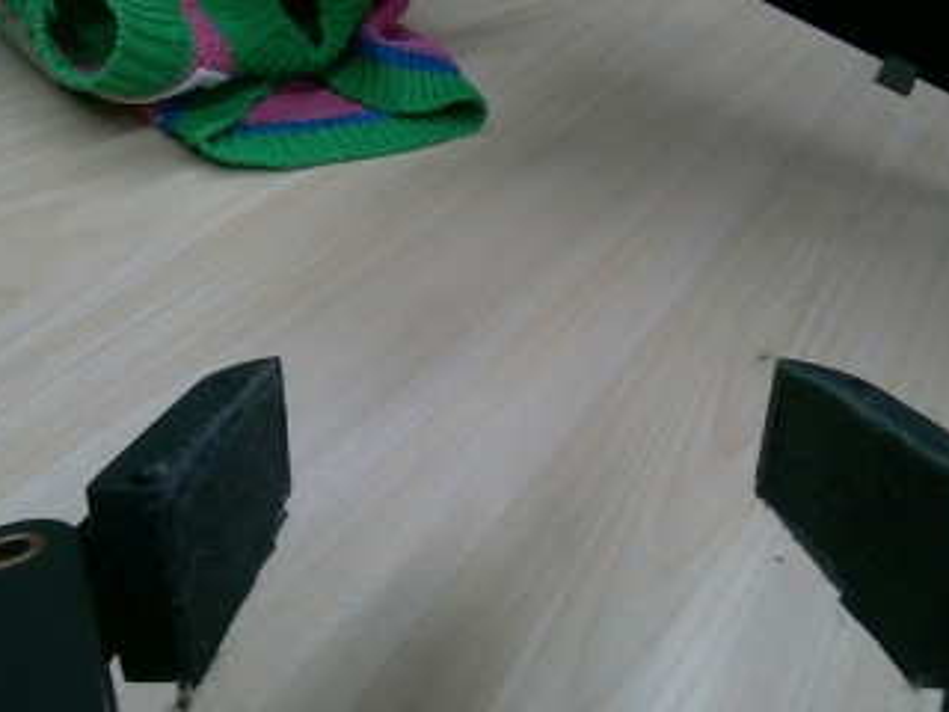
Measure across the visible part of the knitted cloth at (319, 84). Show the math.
Real size ~ 13.4 cm
Edges: (63, 84), (470, 84)
Size in pixels = 470 - 63 = 407 px
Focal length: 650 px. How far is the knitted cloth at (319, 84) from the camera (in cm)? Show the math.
Depth = focal length * real size / size in pixels = 650 * 13.4 / 407 = 21.4 cm
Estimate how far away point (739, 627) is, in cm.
15.0
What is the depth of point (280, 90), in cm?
23.3
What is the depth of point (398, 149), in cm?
23.2
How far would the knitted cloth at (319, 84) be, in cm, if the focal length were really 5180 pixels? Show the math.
Depth = focal length * real size / size in pixels = 5180 * 13.4 / 407 = 170.5 cm
